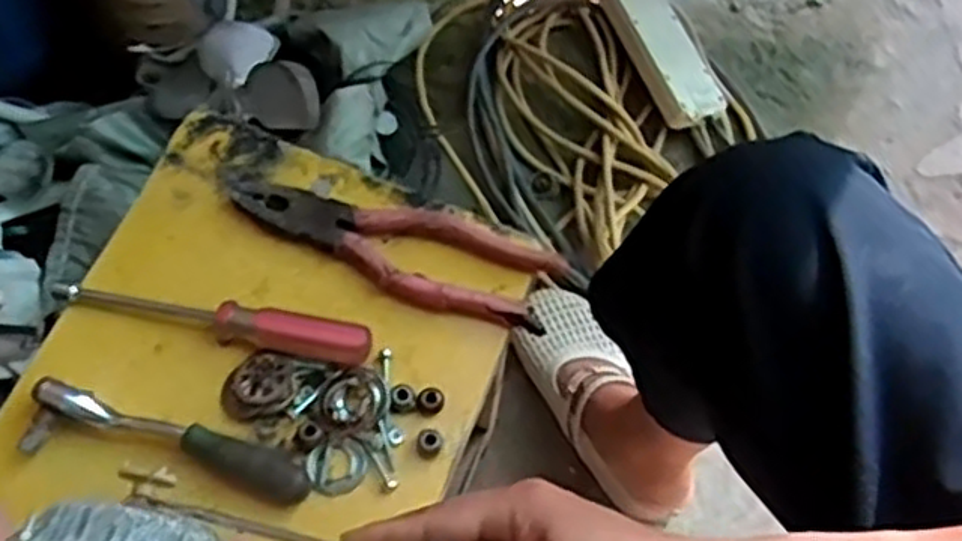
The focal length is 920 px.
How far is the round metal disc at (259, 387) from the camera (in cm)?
50.6
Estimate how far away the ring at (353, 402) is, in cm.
50.2
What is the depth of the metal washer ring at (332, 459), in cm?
49.3
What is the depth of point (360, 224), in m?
0.53
